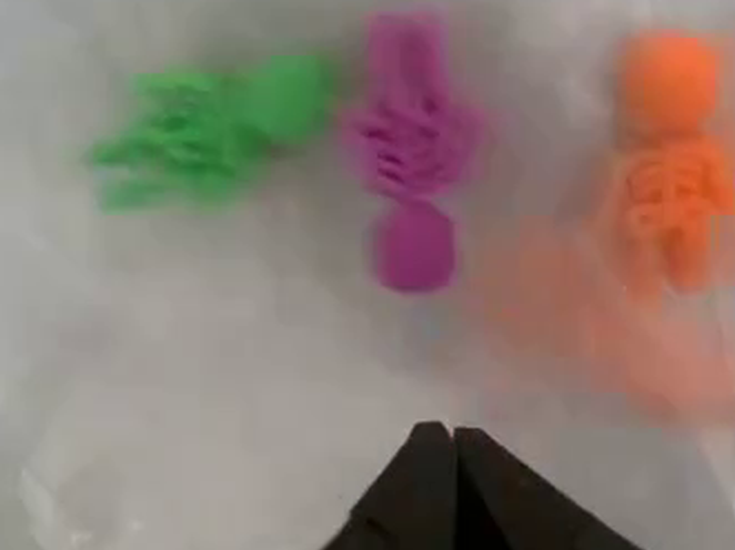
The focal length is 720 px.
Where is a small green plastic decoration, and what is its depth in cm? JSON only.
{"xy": [216, 118], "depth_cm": 9.8}
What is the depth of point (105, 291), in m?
0.11
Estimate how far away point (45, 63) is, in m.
0.10
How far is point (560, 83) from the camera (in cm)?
9.7
